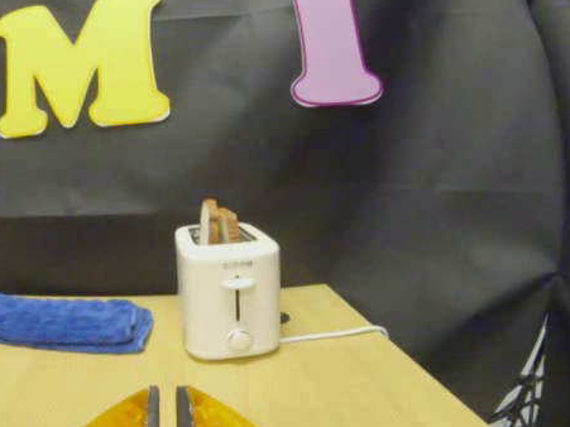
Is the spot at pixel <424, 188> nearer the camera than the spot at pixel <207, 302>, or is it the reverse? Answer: the spot at pixel <207, 302>
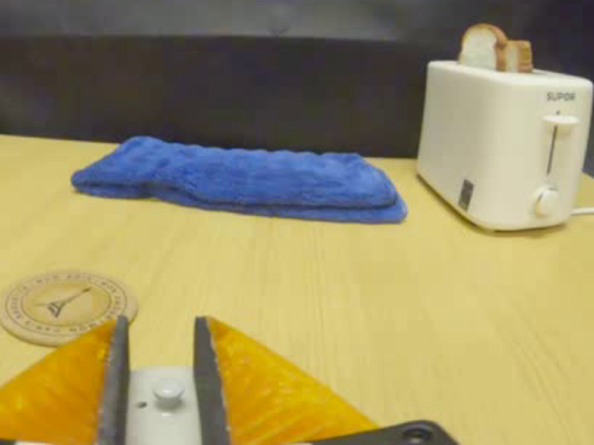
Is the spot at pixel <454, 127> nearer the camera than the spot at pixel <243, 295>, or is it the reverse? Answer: the spot at pixel <243, 295>
